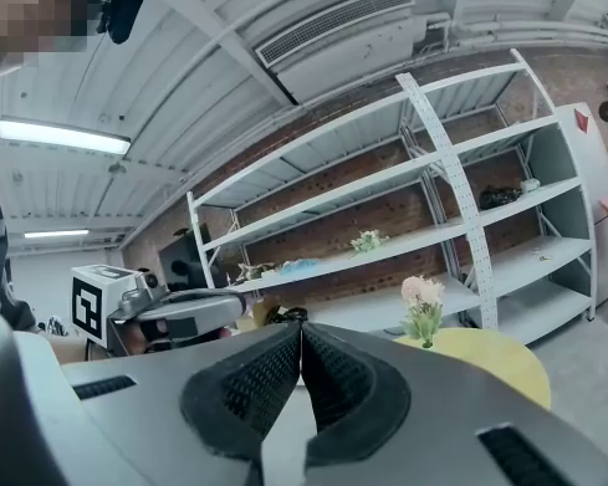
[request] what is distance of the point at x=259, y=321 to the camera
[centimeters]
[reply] Approximately 144.1cm.
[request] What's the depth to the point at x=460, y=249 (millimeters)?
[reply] Approximately 1364mm.
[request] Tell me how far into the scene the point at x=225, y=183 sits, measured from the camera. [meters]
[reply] Approximately 1.422m.
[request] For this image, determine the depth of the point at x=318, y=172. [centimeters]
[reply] Approximately 177.5cm.
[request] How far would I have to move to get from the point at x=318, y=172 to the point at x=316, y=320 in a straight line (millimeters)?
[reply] Approximately 1348mm.
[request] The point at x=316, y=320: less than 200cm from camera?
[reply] Yes.
